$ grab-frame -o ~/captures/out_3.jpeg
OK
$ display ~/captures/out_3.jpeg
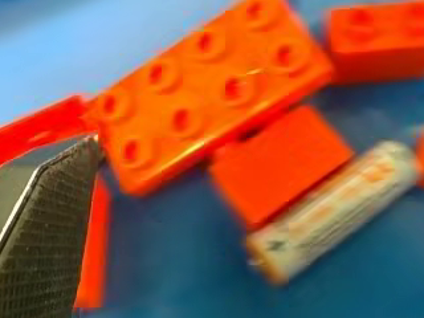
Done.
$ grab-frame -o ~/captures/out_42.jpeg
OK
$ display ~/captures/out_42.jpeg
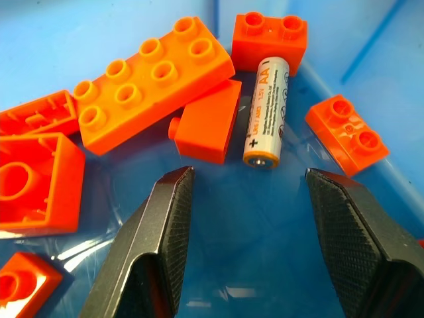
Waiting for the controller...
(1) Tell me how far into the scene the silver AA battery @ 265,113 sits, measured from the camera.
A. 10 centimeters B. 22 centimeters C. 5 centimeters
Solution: A.
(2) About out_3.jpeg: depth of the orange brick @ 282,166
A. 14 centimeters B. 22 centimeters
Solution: A.
